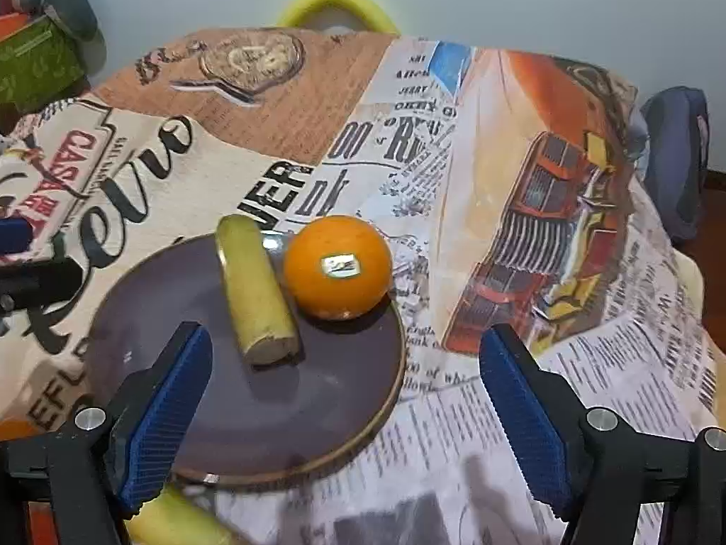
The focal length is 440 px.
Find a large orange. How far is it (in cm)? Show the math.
Location: (338, 261)
Opposite edges: (283, 267), (391, 267)
Span in the image = 391 − 283 = 108 px
Real span ≈ 6.3 cm
Depth = focal length × real span ÷ span in the image = 440 × 6.3 ÷ 108 = 25.7 cm
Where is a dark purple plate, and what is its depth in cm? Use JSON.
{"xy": [283, 421], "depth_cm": 21.8}
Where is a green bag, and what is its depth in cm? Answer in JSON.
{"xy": [7, 82], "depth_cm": 106.1}
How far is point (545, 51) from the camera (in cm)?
110.6
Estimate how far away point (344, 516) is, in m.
0.181
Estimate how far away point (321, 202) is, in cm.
36.5
